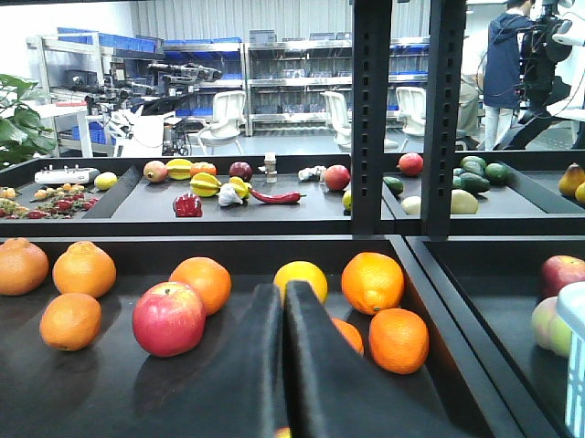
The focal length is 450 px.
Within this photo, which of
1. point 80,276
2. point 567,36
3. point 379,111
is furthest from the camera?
point 567,36

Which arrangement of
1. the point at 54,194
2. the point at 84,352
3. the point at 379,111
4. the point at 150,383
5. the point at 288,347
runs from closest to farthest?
the point at 288,347 → the point at 150,383 → the point at 84,352 → the point at 379,111 → the point at 54,194

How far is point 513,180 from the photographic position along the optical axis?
136.6 centimetres

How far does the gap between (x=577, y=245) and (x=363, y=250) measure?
0.365 m

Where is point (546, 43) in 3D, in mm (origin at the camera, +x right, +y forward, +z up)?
(1357, 2303, 800)

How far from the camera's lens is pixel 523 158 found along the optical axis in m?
1.558

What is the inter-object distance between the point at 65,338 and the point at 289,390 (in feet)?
1.877

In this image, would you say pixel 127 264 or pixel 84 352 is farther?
pixel 127 264

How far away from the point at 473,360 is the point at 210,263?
38.9 centimetres

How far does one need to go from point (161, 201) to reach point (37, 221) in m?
0.421

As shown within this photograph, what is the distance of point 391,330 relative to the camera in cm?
54.2

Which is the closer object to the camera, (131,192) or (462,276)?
(462,276)

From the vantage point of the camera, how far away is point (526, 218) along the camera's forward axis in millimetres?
888

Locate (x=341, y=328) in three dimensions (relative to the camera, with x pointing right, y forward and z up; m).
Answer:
(0.074, 0.538, -0.153)

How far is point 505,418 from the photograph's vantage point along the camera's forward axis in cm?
39.5

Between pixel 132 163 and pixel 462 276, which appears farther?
pixel 132 163

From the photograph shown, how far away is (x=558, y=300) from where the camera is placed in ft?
1.397

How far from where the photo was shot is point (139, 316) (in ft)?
1.900

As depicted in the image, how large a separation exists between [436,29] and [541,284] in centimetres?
44.4

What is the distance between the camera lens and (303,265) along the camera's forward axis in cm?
68.7

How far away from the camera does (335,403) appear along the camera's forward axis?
0.068 m

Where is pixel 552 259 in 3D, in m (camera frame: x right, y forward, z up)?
(0.431, 0.716, -0.093)

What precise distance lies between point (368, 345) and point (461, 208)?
55.4 centimetres
